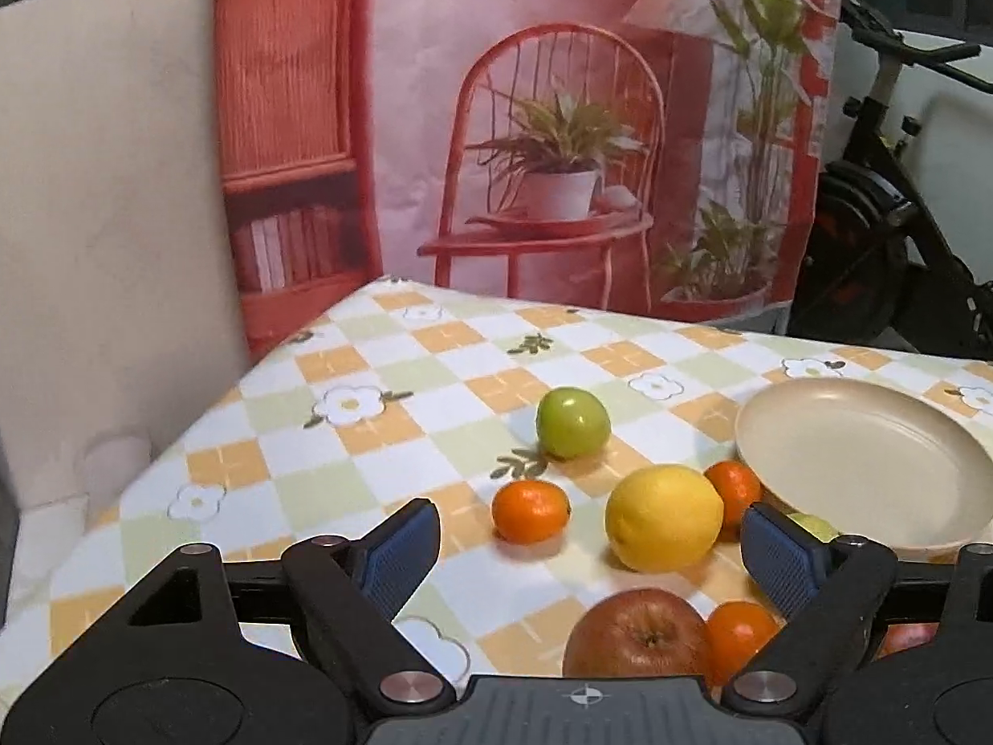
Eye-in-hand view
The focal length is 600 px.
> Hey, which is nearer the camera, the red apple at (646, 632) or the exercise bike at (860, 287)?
red apple
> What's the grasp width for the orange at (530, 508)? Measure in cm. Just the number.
4.1
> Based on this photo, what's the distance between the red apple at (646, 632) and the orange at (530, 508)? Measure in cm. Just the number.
11.3
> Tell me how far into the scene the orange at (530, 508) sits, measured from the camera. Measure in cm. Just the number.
30.5
